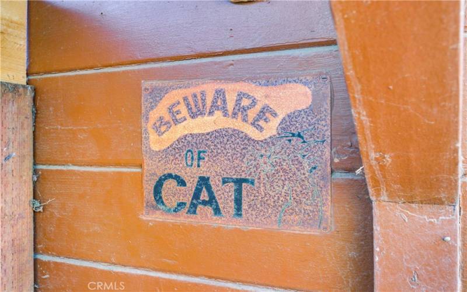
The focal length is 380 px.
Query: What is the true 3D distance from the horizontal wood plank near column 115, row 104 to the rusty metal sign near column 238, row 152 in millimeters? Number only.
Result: 230
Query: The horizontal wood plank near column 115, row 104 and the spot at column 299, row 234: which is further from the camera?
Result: horizontal wood plank near column 115, row 104
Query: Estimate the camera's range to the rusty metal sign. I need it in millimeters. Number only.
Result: 567
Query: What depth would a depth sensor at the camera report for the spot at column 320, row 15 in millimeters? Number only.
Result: 532
